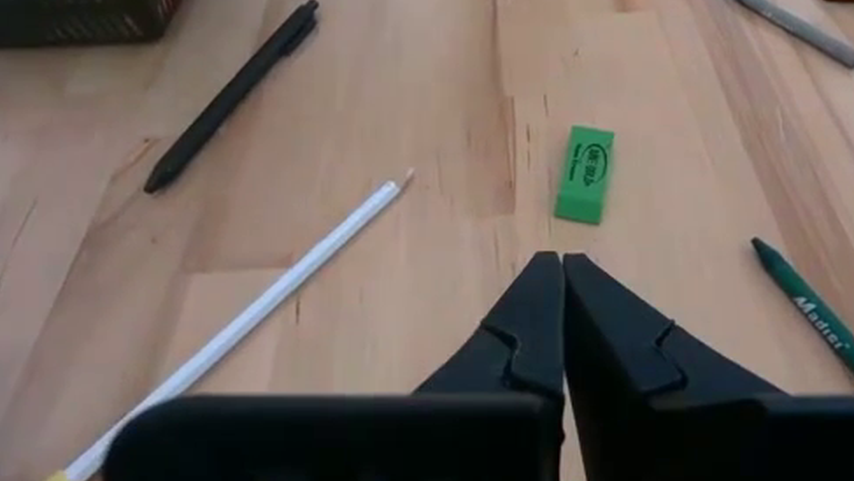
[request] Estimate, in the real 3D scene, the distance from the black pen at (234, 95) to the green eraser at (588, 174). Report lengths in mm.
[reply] about 181 mm
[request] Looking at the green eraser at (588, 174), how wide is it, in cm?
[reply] about 2.1 cm
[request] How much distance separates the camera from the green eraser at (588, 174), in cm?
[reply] about 25.1 cm
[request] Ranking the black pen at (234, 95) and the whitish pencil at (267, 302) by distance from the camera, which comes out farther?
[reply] the black pen
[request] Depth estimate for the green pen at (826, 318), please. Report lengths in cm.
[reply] about 20.9 cm
